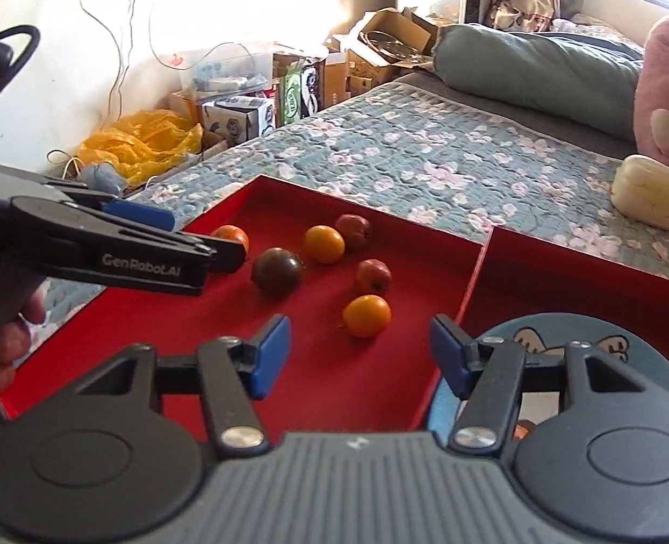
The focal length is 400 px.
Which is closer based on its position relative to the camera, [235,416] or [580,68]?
[235,416]

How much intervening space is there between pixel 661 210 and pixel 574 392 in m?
0.476

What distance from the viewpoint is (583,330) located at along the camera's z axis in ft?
0.830

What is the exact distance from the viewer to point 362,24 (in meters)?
1.708

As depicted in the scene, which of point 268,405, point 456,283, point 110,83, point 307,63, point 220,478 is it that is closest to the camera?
point 220,478

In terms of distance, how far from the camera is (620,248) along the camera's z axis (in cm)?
36.0

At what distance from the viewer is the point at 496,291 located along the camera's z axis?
12.30 inches

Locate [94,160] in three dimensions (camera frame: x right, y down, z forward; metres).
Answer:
(-0.700, -0.297, 0.973)

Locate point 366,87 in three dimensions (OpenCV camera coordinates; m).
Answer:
(0.154, -0.914, 1.833)

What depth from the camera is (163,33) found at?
1.110m

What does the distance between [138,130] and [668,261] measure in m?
1.357

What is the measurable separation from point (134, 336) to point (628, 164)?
570 millimetres

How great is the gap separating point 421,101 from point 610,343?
56.2 centimetres

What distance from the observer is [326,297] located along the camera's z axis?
1.059 ft

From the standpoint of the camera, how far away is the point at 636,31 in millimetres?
1408

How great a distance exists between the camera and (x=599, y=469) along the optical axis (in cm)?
4.5

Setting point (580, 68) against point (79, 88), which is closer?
point (580, 68)

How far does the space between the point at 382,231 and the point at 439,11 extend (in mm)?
3056

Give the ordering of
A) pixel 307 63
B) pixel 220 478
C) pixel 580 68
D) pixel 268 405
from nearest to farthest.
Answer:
pixel 220 478 < pixel 268 405 < pixel 580 68 < pixel 307 63

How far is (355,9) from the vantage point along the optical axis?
181.8 centimetres

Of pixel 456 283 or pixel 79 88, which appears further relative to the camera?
pixel 79 88

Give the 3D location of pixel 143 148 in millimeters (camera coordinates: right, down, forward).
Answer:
(-583, -355, 1067)

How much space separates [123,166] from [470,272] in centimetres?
103.7
